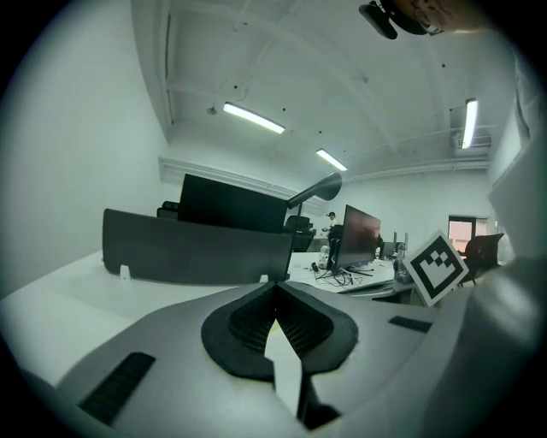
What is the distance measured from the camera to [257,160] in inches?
133.28

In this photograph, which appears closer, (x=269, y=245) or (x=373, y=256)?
(x=269, y=245)

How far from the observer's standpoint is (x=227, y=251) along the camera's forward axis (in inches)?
19.12

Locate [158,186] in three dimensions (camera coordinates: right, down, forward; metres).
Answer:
(-2.691, -0.724, 2.339)

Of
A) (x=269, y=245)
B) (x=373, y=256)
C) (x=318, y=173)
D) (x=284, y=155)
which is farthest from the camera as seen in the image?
(x=318, y=173)

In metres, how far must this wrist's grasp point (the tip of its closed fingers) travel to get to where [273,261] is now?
0.498

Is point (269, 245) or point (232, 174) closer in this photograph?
point (269, 245)

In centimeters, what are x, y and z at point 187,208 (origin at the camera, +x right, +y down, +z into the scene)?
(-40.8, -4.2, 53.4)

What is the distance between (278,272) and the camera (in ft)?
1.968

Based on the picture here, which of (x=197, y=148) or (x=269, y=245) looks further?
(x=197, y=148)

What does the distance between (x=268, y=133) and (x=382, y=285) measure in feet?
12.135

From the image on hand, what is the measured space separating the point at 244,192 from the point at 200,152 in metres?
3.018

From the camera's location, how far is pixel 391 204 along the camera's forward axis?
2781mm

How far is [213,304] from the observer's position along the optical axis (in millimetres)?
66

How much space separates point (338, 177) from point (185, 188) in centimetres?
72.0

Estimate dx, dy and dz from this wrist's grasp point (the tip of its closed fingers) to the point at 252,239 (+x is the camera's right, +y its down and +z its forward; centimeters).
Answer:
(-10.2, 4.3, 42.4)

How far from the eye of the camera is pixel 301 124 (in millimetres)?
2612

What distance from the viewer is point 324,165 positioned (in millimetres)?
4063

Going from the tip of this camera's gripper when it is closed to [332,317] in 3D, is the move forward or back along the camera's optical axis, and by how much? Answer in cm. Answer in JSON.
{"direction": "back", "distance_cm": 5.8}

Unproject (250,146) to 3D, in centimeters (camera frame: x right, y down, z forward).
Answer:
(-66.5, -195.8, 327.4)

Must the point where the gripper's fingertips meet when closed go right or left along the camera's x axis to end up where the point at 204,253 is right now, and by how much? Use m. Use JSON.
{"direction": "left", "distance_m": 0.274}

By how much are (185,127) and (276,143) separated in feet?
8.096

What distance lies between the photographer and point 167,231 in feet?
1.237

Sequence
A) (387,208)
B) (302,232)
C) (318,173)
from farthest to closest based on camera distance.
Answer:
1. (318,173)
2. (387,208)
3. (302,232)

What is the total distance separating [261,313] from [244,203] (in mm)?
628

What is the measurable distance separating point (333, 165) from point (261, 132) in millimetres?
2587

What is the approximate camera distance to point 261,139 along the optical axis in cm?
327.4
